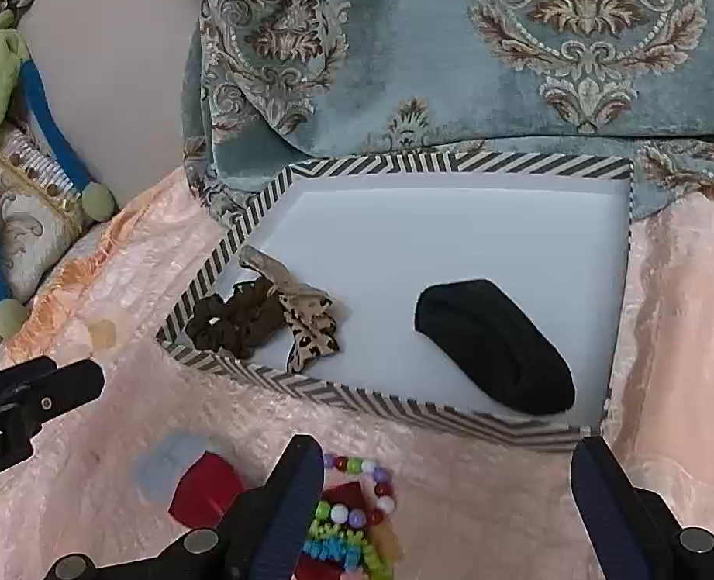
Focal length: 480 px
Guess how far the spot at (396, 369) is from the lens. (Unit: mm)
299 millimeters
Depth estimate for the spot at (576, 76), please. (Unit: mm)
352 millimeters
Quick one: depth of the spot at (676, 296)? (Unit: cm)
23.6 centimeters
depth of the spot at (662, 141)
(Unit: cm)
34.3 centimeters
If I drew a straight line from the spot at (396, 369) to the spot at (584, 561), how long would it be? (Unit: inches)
6.4 inches
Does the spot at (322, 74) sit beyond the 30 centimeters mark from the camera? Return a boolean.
true
